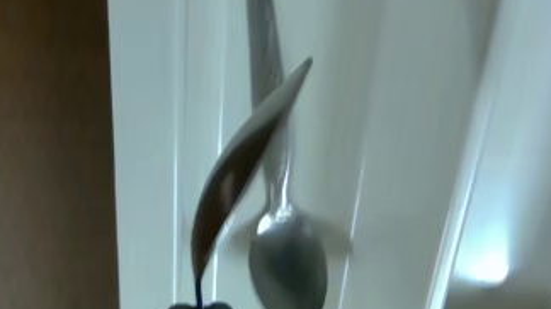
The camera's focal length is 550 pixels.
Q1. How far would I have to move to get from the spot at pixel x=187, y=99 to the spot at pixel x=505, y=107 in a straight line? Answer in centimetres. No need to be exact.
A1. About 11 centimetres

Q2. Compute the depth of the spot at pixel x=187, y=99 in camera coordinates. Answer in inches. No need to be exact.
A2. About 7 inches

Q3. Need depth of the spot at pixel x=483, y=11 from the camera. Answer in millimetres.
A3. About 184 millimetres

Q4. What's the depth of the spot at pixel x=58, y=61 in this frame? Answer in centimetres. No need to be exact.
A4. About 18 centimetres

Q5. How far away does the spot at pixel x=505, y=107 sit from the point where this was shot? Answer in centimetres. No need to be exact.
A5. About 20 centimetres

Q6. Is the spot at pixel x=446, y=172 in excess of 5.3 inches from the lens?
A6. Yes

